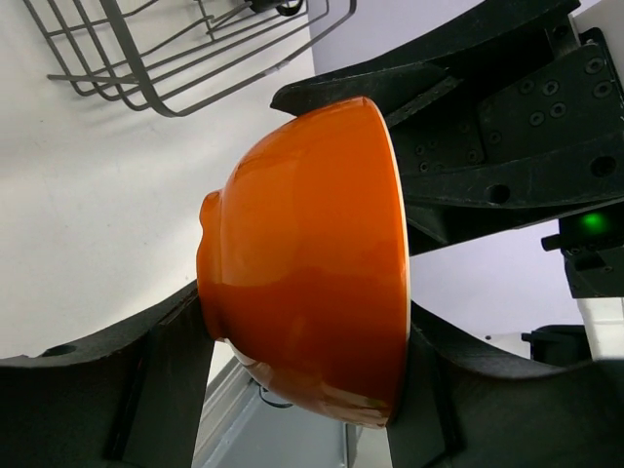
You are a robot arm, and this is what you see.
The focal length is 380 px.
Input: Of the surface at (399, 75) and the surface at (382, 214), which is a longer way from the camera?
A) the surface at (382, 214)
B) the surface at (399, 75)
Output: B
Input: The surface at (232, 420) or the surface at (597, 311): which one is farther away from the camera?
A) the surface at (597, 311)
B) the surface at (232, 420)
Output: B
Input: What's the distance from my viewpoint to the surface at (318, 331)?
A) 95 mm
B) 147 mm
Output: A
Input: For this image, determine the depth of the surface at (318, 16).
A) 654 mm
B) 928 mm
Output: A
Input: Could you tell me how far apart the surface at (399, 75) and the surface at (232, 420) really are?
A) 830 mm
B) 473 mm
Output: B
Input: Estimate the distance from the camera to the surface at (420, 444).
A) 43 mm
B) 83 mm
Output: B
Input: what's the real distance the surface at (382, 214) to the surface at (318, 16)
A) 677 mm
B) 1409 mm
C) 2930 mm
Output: A
